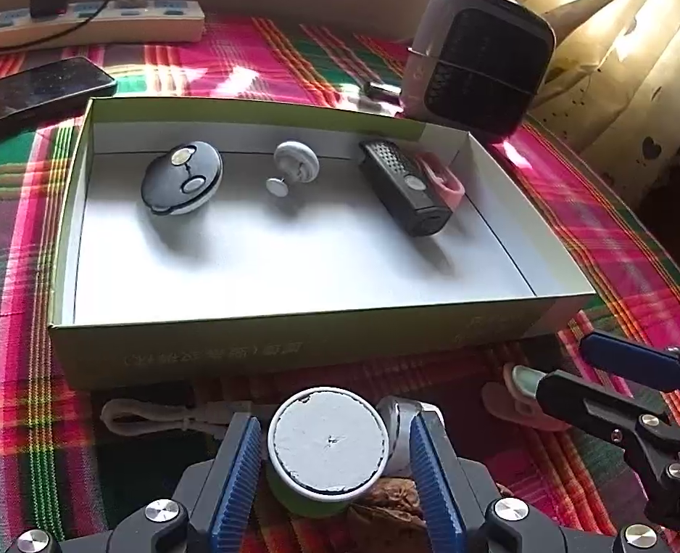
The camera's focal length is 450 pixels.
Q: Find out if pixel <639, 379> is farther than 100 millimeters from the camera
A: yes
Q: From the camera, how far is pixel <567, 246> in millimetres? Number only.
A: 306
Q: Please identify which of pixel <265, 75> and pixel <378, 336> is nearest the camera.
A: pixel <378, 336>
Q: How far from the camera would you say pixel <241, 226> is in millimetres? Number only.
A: 208
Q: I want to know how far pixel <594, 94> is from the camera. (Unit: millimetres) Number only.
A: 688
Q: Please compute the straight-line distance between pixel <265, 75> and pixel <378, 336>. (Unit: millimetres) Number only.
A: 282
